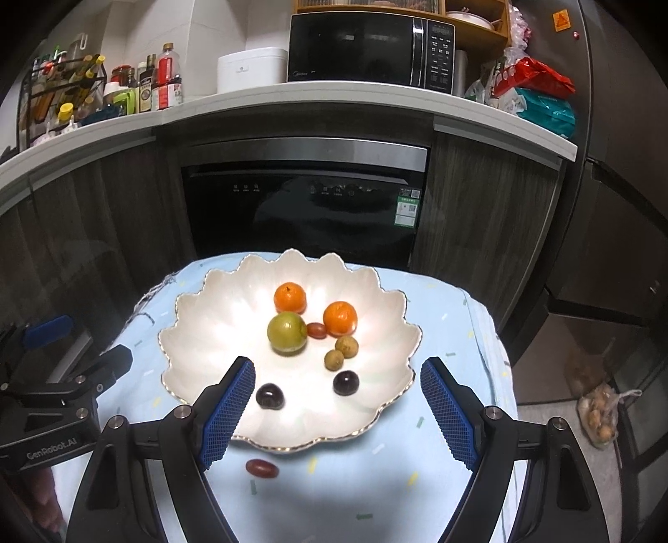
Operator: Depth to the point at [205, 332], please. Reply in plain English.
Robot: From where the picture was taken, the point at [205, 332] is about 11.5 in away.
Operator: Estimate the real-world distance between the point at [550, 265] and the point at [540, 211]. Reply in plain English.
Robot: Measured in 3D, the distance from the point at [550, 265] to the point at [540, 211] is 5.0 in.
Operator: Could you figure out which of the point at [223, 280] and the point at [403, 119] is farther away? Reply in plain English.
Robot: Checking the point at [223, 280] against the point at [403, 119], the farther from the camera turns out to be the point at [403, 119].
